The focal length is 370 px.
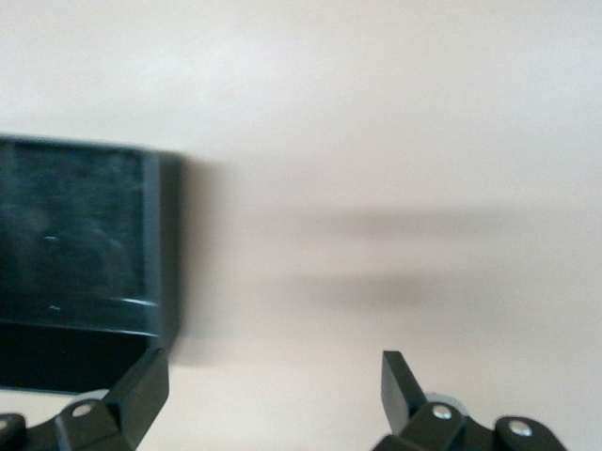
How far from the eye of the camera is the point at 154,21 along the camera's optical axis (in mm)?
361

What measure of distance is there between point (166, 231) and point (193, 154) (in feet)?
0.31

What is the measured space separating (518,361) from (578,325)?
0.08m

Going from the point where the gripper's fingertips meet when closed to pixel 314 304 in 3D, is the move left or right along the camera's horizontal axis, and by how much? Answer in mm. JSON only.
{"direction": "right", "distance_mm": 24}

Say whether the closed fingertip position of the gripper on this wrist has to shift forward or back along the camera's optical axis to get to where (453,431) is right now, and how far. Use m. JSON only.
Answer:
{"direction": "back", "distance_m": 0.067}

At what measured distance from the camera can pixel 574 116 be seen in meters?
0.37

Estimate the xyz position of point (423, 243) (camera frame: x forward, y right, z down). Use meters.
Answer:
(0.405, 0.134, 0.019)

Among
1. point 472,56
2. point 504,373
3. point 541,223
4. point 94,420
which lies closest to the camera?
point 94,420

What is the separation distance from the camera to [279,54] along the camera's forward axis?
36.5cm

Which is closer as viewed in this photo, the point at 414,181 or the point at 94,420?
the point at 94,420

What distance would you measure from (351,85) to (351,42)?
0.04 m

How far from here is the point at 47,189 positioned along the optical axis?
0.39 m

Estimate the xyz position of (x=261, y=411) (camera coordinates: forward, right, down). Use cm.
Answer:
(46.1, -5.4, 23.5)

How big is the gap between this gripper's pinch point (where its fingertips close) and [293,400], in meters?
0.33

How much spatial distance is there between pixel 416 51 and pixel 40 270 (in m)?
0.47

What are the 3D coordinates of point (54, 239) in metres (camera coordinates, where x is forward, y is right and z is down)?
(0.407, -0.282, 0.014)

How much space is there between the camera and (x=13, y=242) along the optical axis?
0.41 metres

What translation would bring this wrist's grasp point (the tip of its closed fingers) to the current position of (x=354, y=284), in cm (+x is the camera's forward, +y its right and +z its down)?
(25.4, 6.9, 0.6)

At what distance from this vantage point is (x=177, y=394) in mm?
460

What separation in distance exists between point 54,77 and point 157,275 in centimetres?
24.3

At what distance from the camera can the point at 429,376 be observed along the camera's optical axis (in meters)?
0.44

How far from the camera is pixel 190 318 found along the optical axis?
0.43 m

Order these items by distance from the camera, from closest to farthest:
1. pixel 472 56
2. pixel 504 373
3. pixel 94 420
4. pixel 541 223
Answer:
pixel 94 420 < pixel 472 56 < pixel 541 223 < pixel 504 373

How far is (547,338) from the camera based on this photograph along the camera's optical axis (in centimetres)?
42.6

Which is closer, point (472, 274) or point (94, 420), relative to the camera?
point (94, 420)

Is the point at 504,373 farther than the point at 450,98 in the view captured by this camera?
Yes

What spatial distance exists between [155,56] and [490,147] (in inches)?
14.11
